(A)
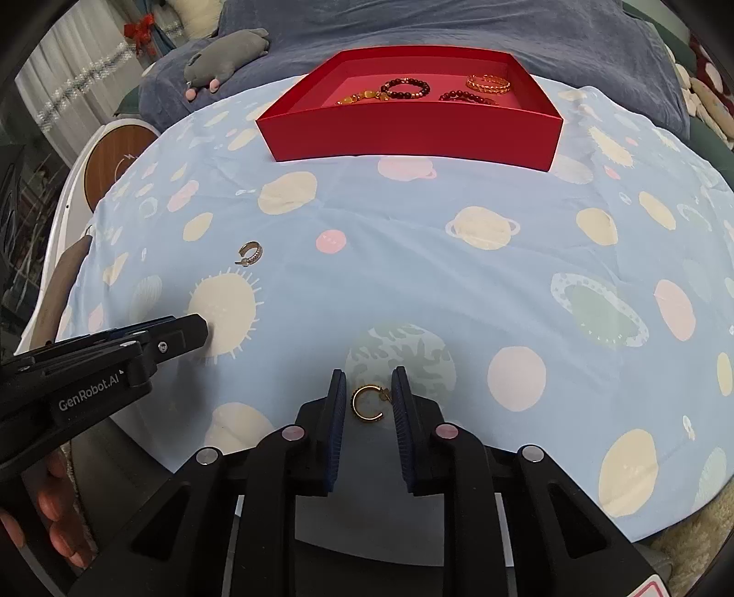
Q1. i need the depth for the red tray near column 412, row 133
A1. 18.1 cm

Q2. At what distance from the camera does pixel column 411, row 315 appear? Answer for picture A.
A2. 14.0 cm

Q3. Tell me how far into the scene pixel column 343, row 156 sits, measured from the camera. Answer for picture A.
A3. 21.5 cm

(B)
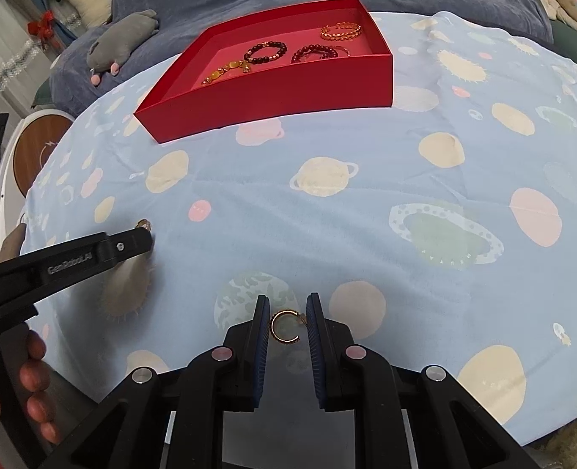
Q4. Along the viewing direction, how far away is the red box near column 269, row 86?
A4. 18.7 cm

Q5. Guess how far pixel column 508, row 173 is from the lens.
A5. 13.5 cm

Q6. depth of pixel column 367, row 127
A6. 18.3 cm

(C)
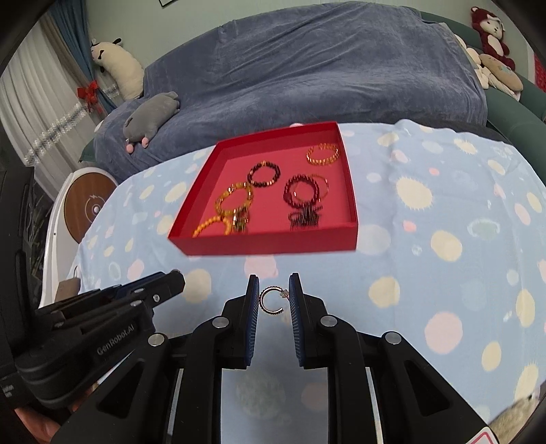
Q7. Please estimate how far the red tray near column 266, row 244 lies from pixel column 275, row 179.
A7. 14.6 cm

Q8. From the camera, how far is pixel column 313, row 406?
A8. 14.5 cm

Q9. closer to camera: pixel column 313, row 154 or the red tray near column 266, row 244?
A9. the red tray near column 266, row 244

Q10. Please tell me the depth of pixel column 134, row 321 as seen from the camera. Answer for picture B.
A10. 15.9 cm

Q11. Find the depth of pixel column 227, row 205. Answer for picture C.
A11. 34.6 cm

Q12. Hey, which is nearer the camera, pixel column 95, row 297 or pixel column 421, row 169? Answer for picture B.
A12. pixel column 421, row 169

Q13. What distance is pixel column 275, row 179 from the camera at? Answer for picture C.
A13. 34.8 cm

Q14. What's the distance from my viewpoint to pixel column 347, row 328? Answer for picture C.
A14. 6.9 cm

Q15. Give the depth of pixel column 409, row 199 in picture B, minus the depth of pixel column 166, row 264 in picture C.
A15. -15.6 cm

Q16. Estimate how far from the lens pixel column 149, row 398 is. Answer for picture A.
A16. 14.5 cm

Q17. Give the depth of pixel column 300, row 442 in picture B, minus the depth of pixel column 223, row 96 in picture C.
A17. -95.0 cm

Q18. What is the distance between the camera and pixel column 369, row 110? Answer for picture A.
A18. 16.9 cm

